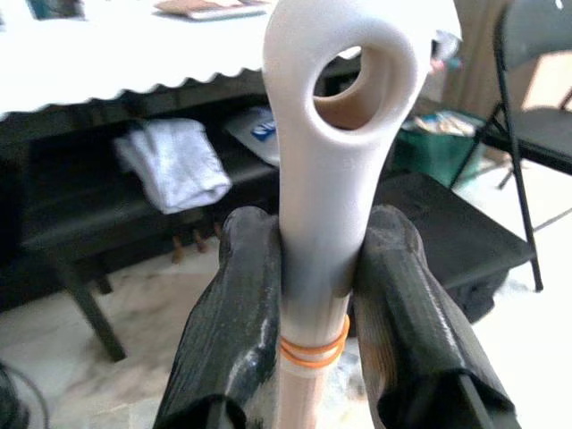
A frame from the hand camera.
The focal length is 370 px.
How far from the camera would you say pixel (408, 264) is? 7.2 cm
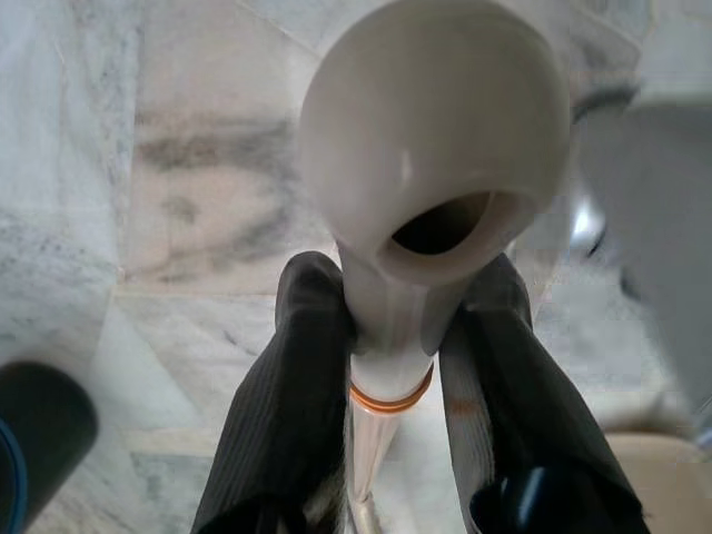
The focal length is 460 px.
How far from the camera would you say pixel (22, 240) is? 73.0 cm
